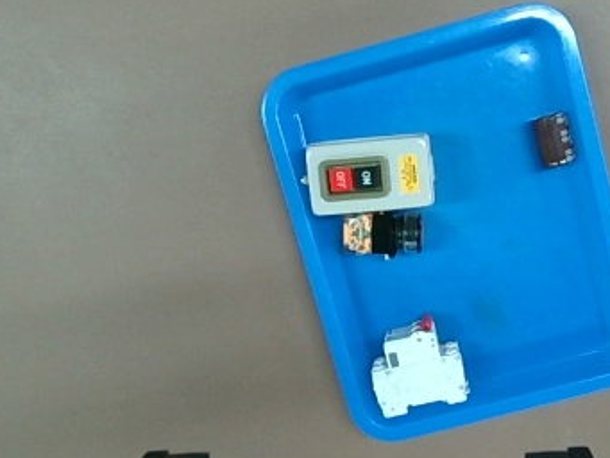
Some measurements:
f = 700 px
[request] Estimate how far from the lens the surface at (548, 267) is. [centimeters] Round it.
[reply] About 59 cm.
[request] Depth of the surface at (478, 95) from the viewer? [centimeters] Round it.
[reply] About 57 cm.
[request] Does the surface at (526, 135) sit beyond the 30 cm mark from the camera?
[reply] Yes.
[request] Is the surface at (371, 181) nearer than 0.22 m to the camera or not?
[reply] No.
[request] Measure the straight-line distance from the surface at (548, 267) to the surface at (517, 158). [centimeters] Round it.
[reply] About 10 cm.
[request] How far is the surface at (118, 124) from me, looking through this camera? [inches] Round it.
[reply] About 25 in.
